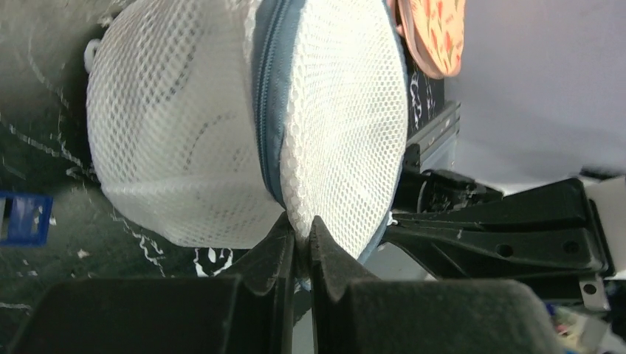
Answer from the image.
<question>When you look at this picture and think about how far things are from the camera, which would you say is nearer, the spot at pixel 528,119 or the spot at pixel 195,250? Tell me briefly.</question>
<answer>the spot at pixel 195,250</answer>
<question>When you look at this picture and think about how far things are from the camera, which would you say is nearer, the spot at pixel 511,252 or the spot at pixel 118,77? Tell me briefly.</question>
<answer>the spot at pixel 118,77</answer>
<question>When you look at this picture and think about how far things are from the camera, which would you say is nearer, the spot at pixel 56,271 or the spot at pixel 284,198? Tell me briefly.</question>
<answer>the spot at pixel 284,198</answer>
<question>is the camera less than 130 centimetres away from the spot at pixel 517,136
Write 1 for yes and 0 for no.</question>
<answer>1</answer>
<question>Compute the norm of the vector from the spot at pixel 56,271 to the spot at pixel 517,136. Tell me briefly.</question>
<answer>They're about 70.0 centimetres apart.</answer>
